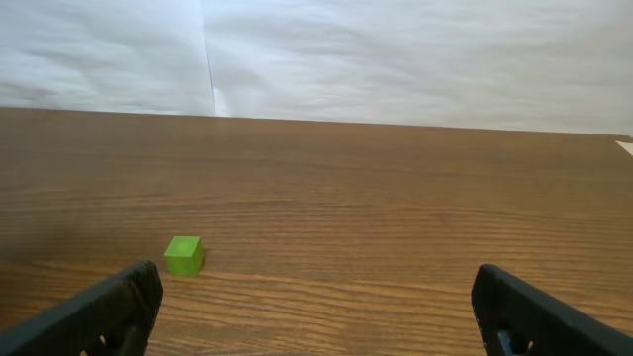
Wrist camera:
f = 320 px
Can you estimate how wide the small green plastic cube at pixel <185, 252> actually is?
Roughly 3.6cm

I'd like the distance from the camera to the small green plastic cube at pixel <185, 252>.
Roughly 30.0cm

